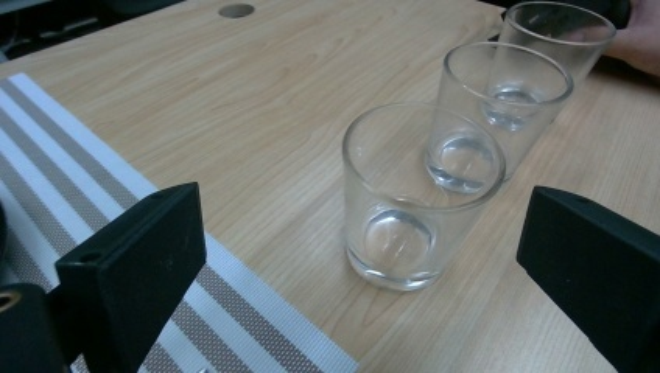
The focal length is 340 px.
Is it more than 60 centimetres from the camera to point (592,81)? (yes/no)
No.

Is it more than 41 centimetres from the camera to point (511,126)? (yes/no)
No.

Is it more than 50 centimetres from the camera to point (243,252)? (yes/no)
No.

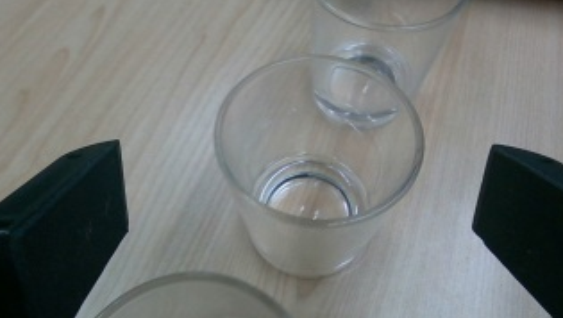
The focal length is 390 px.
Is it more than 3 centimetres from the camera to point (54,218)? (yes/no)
Yes.

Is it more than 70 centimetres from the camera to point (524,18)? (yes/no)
No.

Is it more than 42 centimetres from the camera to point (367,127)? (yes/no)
No.

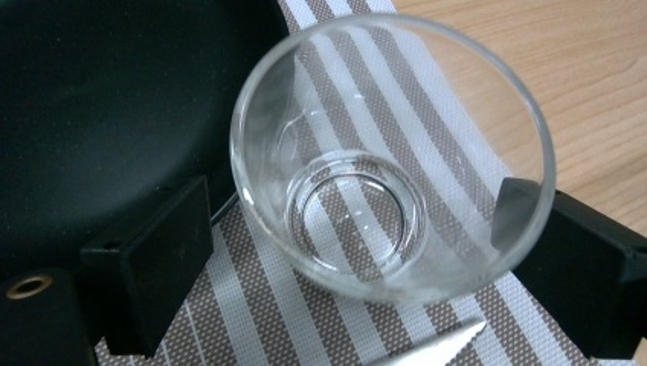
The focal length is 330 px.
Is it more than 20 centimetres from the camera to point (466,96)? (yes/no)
No.

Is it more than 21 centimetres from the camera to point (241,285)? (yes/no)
No.

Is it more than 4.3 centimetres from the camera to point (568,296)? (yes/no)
Yes.

